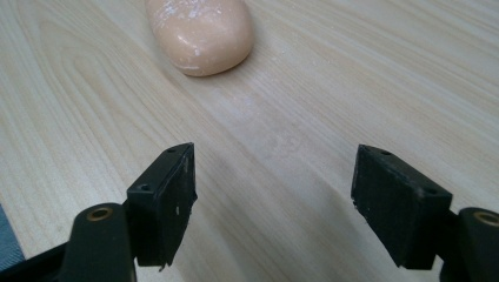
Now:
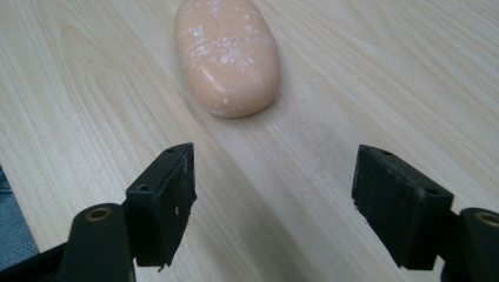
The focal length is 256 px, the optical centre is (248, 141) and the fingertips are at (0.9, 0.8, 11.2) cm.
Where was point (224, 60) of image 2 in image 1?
[192, 14]
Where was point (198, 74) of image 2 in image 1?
[167, 32]
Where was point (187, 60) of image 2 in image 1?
[157, 22]
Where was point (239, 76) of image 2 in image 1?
[208, 27]
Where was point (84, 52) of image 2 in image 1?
[60, 40]
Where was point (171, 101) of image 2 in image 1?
[147, 71]
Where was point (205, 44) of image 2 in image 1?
[172, 4]
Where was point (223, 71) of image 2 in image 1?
[191, 24]
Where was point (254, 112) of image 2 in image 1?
[230, 68]
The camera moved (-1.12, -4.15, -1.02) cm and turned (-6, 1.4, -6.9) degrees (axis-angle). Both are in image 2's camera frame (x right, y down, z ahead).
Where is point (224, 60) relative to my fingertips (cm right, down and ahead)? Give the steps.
In image 1: (192, 14)
Lens distortion: small
Corrected for the turn = (192, 14) rotated by (6, -1.4, 6.9) degrees = (200, -29)
Parallax in y = -29 - 60 = -89 px
Pixels from centre = -29 - 141 = -170 px
Depth = (focal length * move down - pixels from centre * move ahead) / parallax = (256 * (-4.15) - (-170) * (-1.02)) / (-89) = (-1062.4 - 173.4) / (-89) = -1235.8 / (-89) = 13.9 cm
Right of the camera = (x - centre x) * depth / focal length = (224 - 248) * 13.9 / 256 = -1.3 cm
Down from the camera = (y - centre y) * depth / focal length = (60 - 141) * 13.9 / 256 = -4.4 cm
Offset = (right, down, depth) - fingertips = (-1.3, -4.4, 13.9) - (0.9, 0.8, 11.2) = (-2.2, -5.2, 2.7) cm
Is that point where the fingertips would close? no
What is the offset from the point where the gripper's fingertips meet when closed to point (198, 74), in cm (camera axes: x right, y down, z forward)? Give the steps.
In image 1: (167, 32)
Lens distortion: small
Corrected for the turn = (167, 32) rotated by (6, -1.4, 6.9) degrees = (172, -12)
Parallax in y = -12 - 74 = -86 px
Pixels from centre = -12 - 141 = -153 px
Depth = (focal length * move down - pixels from centre * move ahead) / parallax = (256 * (-4.15) - (-153) * (-1.02)) / (-86) = (-1062.4 - 156.06) / (-86) = -1218.46 / (-86) = 14.2 cm
Right of the camera = (x - centre x) * depth / focal length = (198 - 248) * 14.2 / 256 = -2.8 cm
Down from the camera = (y - centre y) * depth / focal length = (74 - 141) * 14.2 / 256 = -3.7 cm
Offset = (right, down, depth) - fingertips = (-2.8, -3.7, 14.2) - (0.9, 0.8, 11.2) = (-3.7, -4.5, 3.0) cm
Is that point where the fingertips would close? no
